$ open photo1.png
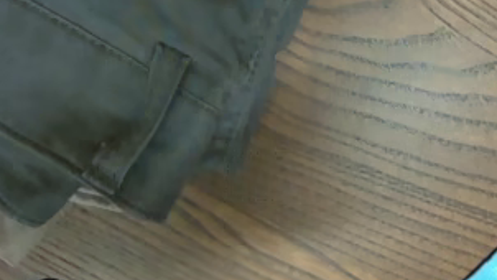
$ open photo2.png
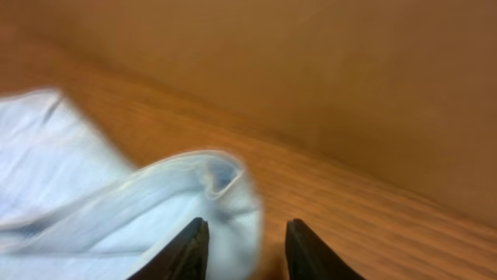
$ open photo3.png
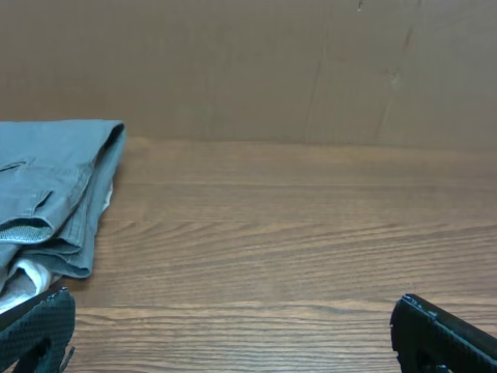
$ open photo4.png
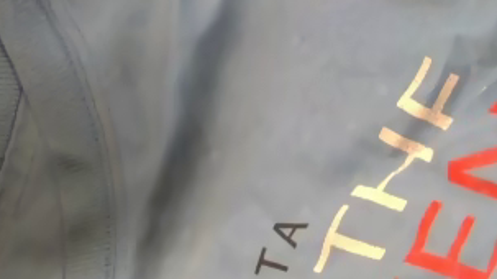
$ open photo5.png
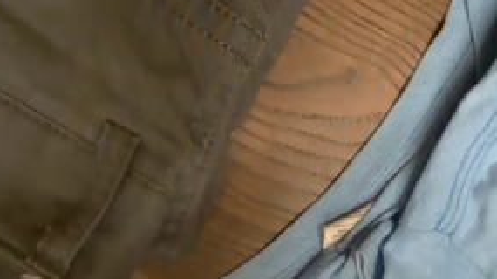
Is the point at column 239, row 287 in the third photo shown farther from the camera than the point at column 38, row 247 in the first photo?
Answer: Yes.
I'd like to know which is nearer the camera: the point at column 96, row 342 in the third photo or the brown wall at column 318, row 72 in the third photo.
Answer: The point at column 96, row 342 in the third photo.
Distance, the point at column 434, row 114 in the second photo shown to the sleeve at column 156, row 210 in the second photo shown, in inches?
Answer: 5.5 in.
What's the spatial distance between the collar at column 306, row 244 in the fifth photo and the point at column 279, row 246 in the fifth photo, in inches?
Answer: 0.5 in.
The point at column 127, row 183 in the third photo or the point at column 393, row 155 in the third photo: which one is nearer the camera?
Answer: The point at column 127, row 183 in the third photo.
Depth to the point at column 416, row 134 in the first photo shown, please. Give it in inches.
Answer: 9.6 in.
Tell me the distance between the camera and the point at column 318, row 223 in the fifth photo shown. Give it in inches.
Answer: 9.6 in.
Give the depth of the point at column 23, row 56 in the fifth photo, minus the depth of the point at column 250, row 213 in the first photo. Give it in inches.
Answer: -3.5 in.
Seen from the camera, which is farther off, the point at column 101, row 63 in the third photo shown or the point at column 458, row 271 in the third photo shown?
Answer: The point at column 101, row 63 in the third photo shown.
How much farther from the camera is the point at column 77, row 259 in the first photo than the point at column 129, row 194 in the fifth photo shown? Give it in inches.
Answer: 4.0 in.
